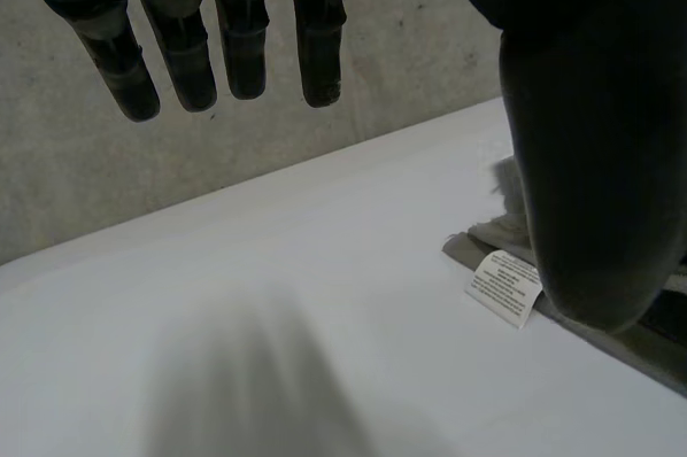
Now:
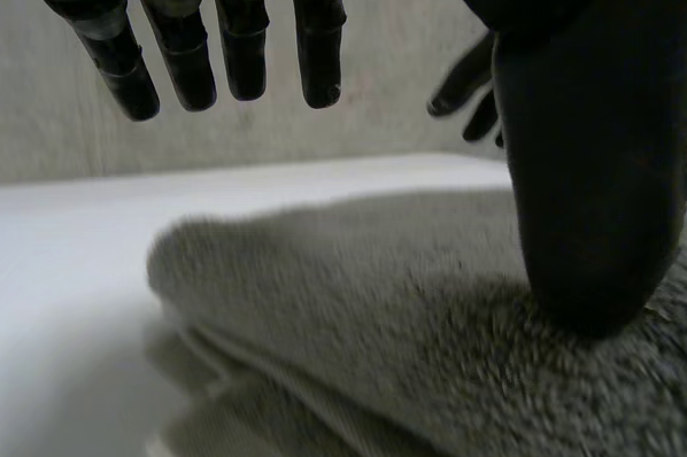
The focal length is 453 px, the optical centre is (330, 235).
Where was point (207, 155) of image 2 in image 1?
[442, 101]
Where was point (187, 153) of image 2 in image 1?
[426, 103]
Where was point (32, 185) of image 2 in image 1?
[319, 156]
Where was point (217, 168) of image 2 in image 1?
[452, 111]
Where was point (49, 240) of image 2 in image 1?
[395, 191]
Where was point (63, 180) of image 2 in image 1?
[338, 148]
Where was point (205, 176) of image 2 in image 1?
[449, 120]
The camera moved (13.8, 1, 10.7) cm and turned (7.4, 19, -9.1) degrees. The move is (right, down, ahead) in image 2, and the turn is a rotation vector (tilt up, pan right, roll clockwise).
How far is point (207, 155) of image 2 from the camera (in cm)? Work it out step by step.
In image 1: (442, 101)
Lens distortion: small
With the camera's turn undone = (442, 101) rotated by (-7.4, -19, 9.1) degrees = (303, 172)
Shift in x = 303 - 207 = 96 px
Pixels from centre = 303 - 330 = -27 px
Depth = (focal length * move right - pixels from centre * move ahead) / shift = (453 * 13.8 - (-27) * 10.7) / 96 = (6251.4 - (-288.9)) / 96 = 6540.3 / 96 = 68.1 cm
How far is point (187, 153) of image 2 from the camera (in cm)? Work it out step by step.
In image 1: (426, 103)
Lens distortion: small
With the camera's turn undone = (426, 103) rotated by (-7.4, -19, 9.1) degrees = (288, 171)
Shift in x = 288 - 187 = 101 px
Pixels from centre = 288 - 330 = -42 px
Depth = (focal length * move right - pixels from centre * move ahead) / shift = (453 * 13.8 - (-42) * 10.7) / 101 = (6251.4 - (-449.4)) / 101 = 6700.8 / 101 = 66.3 cm
